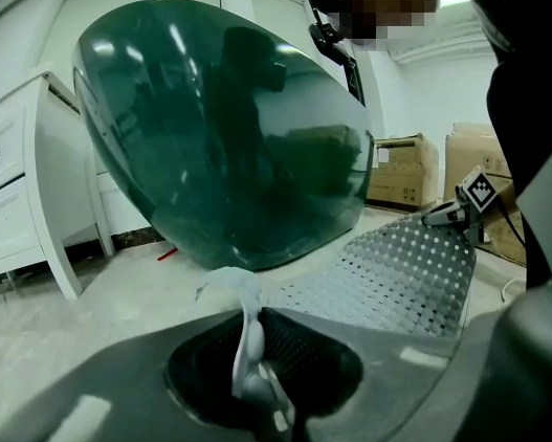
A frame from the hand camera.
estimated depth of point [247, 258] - 39 cm
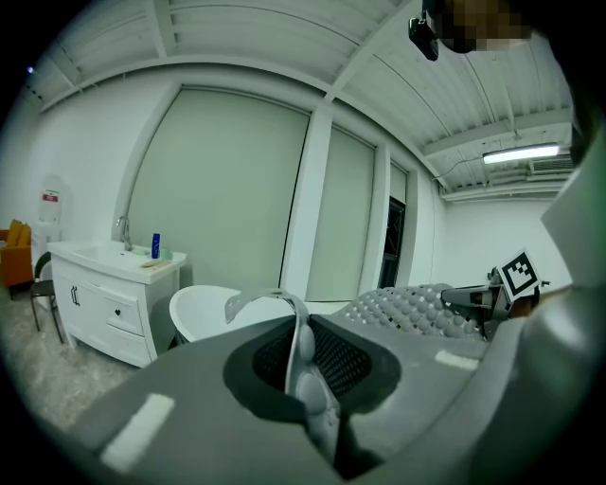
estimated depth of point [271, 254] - 119 cm
